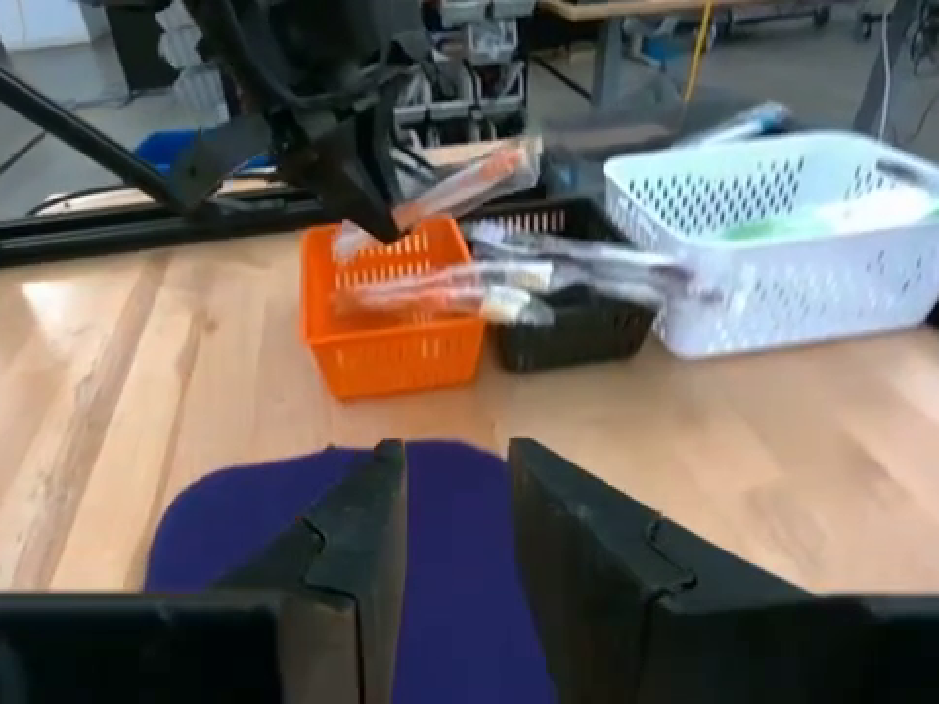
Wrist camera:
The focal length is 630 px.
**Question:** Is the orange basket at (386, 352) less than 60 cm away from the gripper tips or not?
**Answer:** Yes

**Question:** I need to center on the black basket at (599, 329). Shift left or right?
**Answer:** Right

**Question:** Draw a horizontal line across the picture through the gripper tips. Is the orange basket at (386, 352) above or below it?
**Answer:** Above

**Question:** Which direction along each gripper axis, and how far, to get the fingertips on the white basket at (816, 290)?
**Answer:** Right: 23.9 cm / down: 3.8 cm / forward: 26.4 cm

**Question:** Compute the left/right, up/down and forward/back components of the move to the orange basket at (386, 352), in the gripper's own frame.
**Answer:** Left: 1.4 cm / down: 7.3 cm / forward: 25.0 cm

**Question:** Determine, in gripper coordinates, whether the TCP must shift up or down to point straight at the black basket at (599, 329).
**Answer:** Down

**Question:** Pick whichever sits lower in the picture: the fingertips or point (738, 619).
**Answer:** Point (738, 619)

